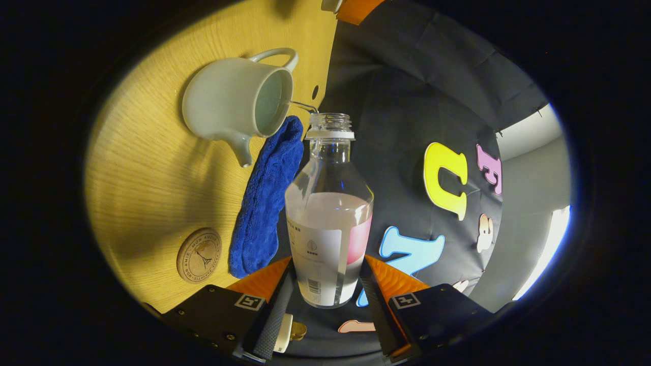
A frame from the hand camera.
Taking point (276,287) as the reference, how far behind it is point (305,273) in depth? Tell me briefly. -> Relative to point (276,287), point (305,273) is further back by 0.02 metres.
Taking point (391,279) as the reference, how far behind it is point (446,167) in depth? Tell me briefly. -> Relative to point (391,279), point (446,167) is further back by 0.46 metres.
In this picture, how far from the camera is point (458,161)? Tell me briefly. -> The estimated depth of point (458,161) from the camera is 0.56 metres.
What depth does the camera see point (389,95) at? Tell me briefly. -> Point (389,95) has a depth from the camera of 0.52 metres.
